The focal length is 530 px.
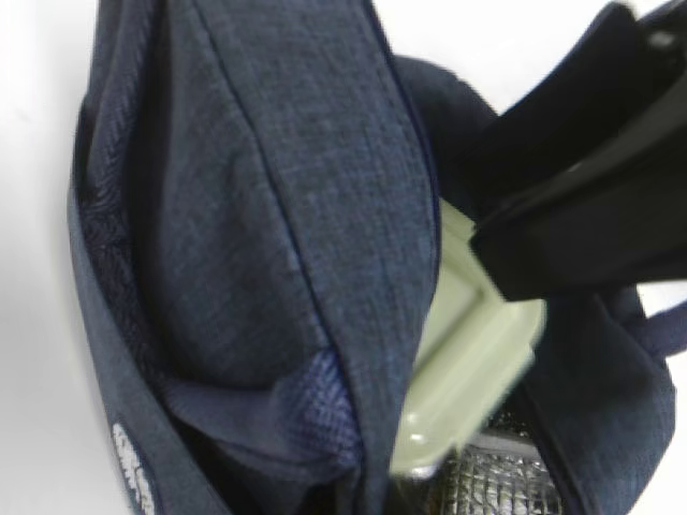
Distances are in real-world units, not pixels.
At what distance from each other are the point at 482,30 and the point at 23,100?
1.079ft

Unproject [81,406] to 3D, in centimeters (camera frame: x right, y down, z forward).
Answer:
(-12.3, 7.8, 24.9)

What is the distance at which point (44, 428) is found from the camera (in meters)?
0.242

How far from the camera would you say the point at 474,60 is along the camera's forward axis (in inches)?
16.17

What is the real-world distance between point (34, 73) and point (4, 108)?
28 mm

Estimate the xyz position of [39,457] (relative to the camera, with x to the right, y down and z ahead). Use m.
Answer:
(-0.136, 0.097, 0.238)

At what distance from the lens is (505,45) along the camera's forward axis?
1.400 feet

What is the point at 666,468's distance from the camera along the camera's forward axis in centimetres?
32.9

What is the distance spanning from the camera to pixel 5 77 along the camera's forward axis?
0.974ft

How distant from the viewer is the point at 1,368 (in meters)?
0.246

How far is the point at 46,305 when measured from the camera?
261 millimetres

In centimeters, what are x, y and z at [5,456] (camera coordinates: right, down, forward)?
(-14.9, 9.5, 23.4)

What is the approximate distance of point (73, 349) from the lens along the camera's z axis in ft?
0.843

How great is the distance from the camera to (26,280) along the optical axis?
26.3 cm
